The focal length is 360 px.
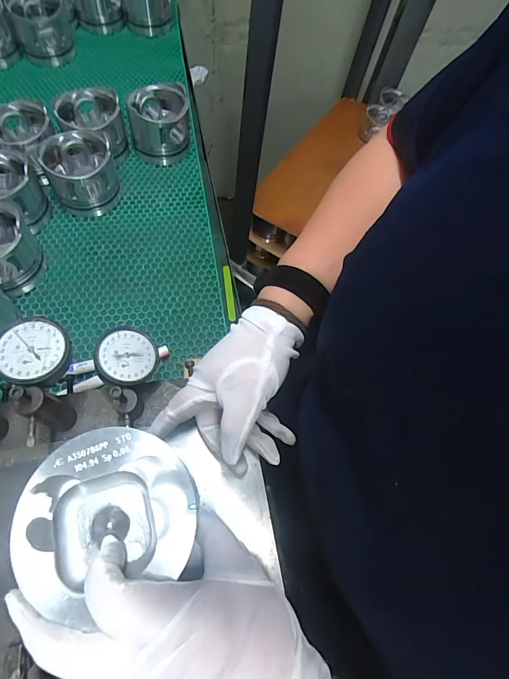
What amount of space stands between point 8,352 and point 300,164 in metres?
1.137

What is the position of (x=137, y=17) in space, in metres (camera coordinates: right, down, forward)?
(-0.296, -0.814, 0.872)

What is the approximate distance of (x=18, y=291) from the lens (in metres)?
0.501

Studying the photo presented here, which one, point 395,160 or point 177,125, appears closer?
point 395,160

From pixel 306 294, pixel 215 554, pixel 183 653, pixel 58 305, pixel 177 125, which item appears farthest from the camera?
pixel 177 125

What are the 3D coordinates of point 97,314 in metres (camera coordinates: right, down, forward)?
(-0.227, -0.037, 0.508)

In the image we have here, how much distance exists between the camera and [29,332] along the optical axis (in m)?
0.273

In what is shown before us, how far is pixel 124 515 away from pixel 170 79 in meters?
0.954

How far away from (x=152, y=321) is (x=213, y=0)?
1.522 metres

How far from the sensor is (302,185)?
3.790 ft

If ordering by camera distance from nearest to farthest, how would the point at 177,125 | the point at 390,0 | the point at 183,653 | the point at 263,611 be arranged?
the point at 183,653
the point at 263,611
the point at 177,125
the point at 390,0

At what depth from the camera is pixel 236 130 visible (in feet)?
5.431

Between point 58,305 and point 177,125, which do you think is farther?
point 177,125

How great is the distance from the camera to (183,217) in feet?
1.977

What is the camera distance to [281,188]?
43.13 inches

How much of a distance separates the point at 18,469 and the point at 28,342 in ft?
0.375

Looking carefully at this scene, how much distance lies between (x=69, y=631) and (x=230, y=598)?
3.32 inches

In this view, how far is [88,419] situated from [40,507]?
0.130m

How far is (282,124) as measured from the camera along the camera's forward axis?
162.6 centimetres

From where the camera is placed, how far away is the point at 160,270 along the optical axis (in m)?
0.550

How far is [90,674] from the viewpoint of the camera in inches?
7.00

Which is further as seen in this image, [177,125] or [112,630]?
[177,125]

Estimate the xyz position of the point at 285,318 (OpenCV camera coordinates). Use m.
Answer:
(0.023, -0.017, 0.279)
